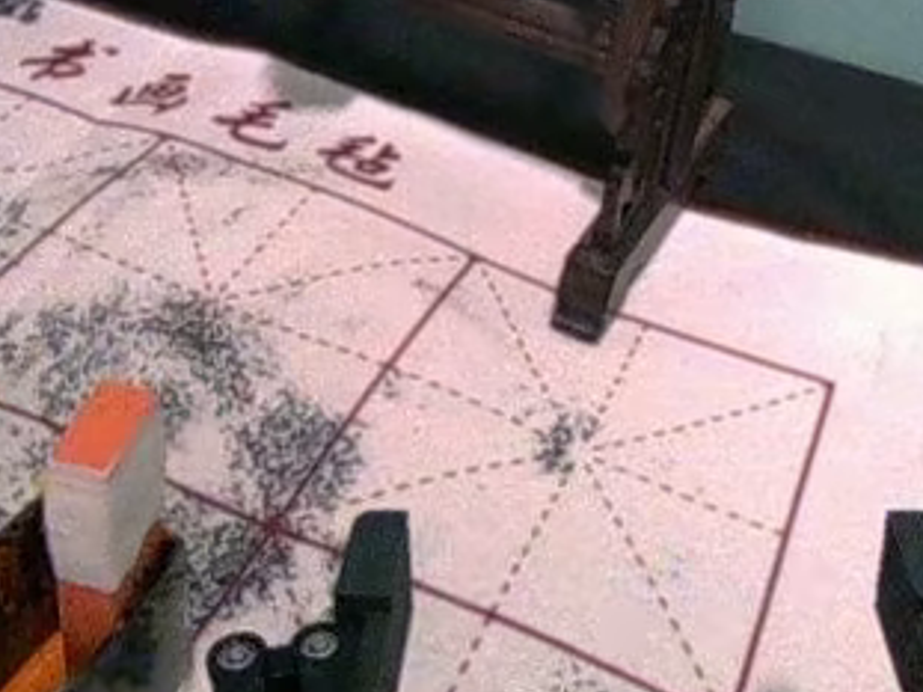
Does the small orange-ended block @ (108, 461) measure less than 1.5 inches from side to side? (Y/N)
=> Y
